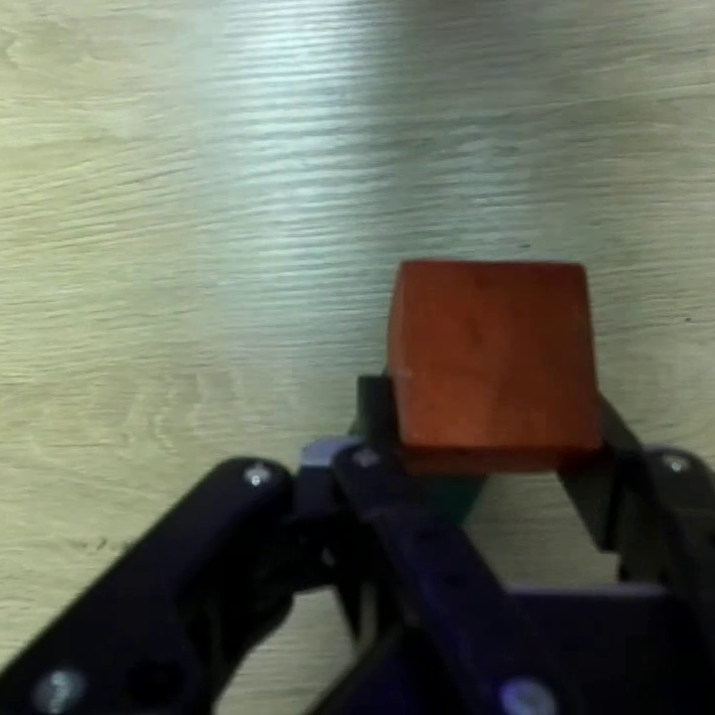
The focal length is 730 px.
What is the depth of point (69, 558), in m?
0.310
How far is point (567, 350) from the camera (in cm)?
14.7
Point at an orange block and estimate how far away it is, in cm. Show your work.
Position in the image: (489, 344)
Endpoints: (488, 262), (497, 471)
Apparent span = sqrt((497 - 488)^2 + (471 - 262)^2) = 209 px
Actual span ≈ 4.3 cm
Depth = focal length * actual span / apparent span = 730 * 4.3 / 209 = 15.0 cm
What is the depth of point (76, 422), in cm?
31.4
